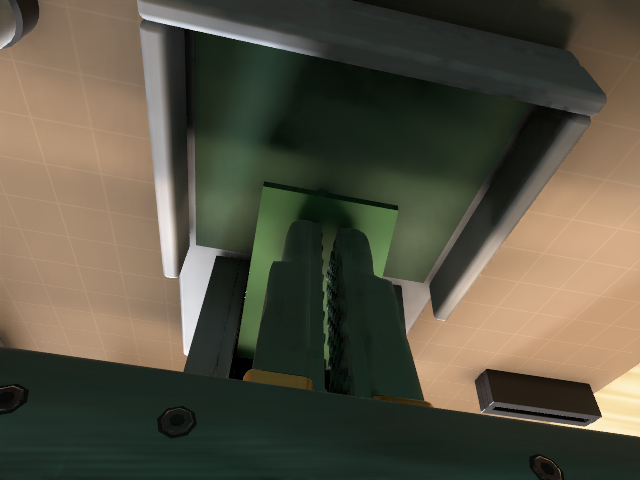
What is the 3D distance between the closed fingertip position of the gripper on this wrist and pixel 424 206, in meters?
0.038

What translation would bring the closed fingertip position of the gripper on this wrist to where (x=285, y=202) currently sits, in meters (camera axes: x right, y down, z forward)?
(-0.013, -0.016, -0.003)

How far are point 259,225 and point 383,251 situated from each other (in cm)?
4.4

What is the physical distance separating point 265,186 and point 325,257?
1.28 inches

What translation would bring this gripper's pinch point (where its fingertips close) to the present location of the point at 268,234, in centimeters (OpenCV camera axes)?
(-1.9, -0.5, 0.0)

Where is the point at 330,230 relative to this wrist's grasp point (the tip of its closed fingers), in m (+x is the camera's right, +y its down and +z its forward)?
(0.002, -0.007, 0.000)

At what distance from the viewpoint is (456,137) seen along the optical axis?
13.3 cm

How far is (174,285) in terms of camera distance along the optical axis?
0.704 ft

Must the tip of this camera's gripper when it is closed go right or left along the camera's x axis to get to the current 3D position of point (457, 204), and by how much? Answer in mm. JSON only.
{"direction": "right", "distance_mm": 46}

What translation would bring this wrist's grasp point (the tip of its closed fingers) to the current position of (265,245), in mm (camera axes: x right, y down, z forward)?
(-20, -1, 1)

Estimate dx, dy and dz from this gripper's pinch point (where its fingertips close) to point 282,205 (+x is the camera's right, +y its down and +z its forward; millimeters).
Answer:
(-14, -15, -3)

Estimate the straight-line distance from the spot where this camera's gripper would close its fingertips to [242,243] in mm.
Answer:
37

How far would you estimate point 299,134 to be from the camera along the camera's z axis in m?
0.135

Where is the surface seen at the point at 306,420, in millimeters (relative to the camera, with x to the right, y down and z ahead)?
(-2, 25, 60)

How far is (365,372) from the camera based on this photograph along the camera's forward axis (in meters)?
0.090

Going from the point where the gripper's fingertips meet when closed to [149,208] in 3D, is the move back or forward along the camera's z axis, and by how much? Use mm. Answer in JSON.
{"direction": "forward", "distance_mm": 25}

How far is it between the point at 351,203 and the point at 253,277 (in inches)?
1.70

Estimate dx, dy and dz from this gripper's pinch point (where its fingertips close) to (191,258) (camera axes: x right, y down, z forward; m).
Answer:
(-0.054, 0.004, 0.028)

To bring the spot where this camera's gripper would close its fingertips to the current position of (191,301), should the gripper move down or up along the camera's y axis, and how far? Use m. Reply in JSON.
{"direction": "down", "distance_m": 0.025}

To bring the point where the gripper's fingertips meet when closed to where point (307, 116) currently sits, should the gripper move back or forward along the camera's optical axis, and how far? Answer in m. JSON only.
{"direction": "back", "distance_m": 0.022}
